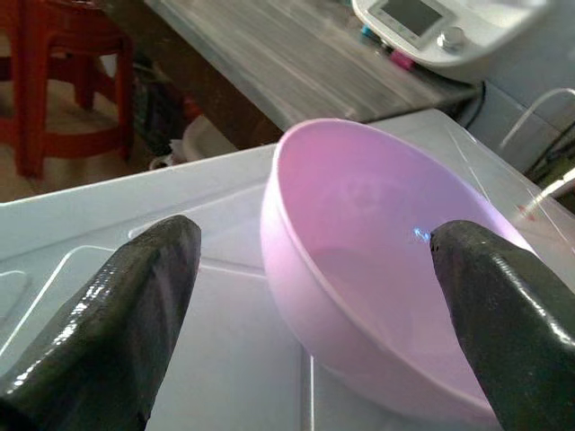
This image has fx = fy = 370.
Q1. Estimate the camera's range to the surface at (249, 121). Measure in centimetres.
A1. 39.5 centimetres

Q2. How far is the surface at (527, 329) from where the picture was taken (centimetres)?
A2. 6.4 centimetres

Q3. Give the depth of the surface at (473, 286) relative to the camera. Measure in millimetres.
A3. 80 millimetres

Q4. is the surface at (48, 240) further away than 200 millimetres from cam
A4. Nope

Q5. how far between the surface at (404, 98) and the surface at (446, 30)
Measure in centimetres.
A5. 18.8 centimetres

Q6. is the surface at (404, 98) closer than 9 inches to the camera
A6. Nope

